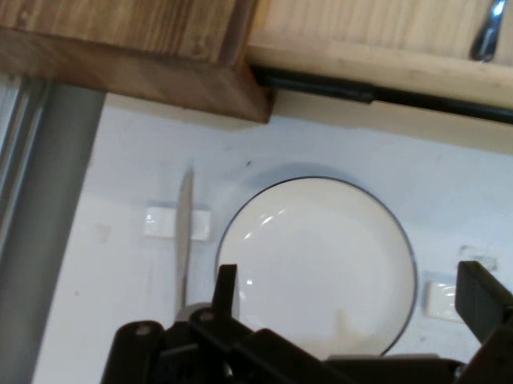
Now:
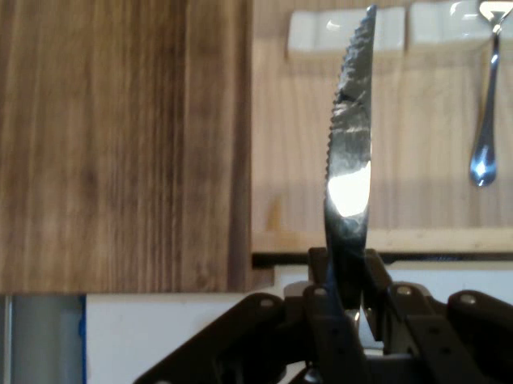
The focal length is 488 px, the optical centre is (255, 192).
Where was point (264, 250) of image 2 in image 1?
[258, 43]
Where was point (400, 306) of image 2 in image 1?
on the gripper
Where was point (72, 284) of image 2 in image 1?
[91, 35]
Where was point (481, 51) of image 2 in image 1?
out of view
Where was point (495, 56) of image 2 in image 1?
out of view
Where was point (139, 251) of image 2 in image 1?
[152, 17]
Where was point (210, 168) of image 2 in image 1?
out of view
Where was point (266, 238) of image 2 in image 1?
[263, 35]
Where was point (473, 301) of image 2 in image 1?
on the gripper
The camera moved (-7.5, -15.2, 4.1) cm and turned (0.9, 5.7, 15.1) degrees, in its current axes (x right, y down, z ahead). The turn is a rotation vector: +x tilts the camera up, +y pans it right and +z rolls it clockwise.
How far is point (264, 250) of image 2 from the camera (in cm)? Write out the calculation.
Same point in image 1: (258, 43)
Lens distortion: small
Without the rotation = (258, 43) rotated by (-0.9, -5.7, -15.1) degrees = (172, 61)
Parallax in y = 61 − 250 = -189 px
Pixels from centre = 61 − 192 = -131 px
Depth = (focal length × move down − pixels from centre × move ahead) ÷ parallax = (488 × (-15.2) − (-131) × 4.1) ÷ (-189) = (-7417.6 − (-537.1)) ÷ (-189) = -6880.5 ÷ (-189) = 36.4 cm
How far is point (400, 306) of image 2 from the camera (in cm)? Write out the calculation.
Same point in image 1: it moves with the camera, so can't triangulate
Depth by eye ≈ 12.9 cm
